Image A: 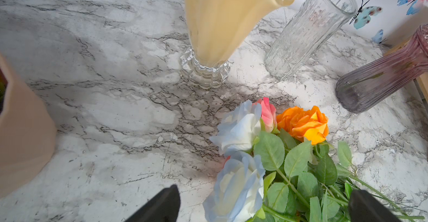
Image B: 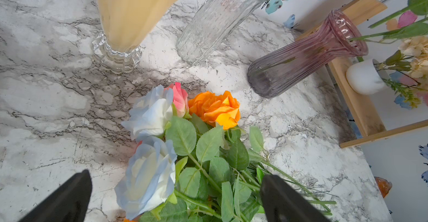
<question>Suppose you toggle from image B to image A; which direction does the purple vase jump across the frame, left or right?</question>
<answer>right</answer>
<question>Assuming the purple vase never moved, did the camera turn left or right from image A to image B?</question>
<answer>right</answer>
